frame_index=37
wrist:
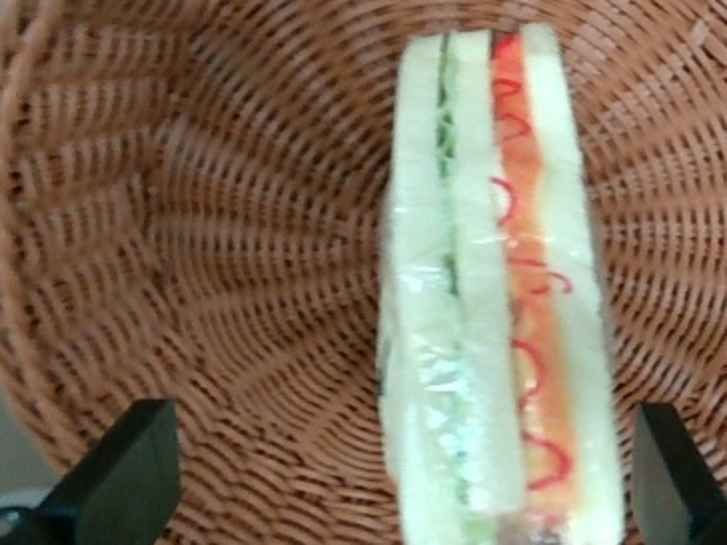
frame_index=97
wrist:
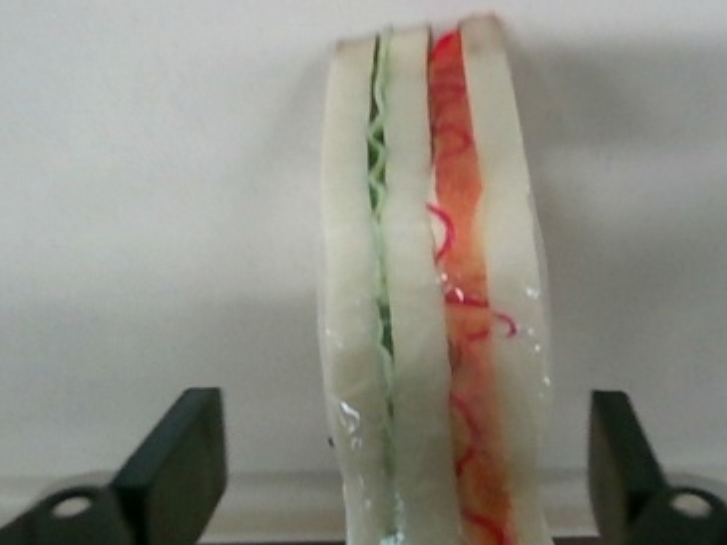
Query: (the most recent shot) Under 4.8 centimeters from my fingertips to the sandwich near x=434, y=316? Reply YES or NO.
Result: YES
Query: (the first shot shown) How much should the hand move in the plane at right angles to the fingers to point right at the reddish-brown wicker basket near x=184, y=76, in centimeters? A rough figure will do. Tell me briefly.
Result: Adjust 8 centimeters left and 7 centimeters up.
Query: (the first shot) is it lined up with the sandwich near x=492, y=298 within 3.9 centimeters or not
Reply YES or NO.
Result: YES
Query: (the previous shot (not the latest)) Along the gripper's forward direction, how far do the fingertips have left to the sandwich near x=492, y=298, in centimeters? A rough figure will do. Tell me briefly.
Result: 3 centimeters ahead.
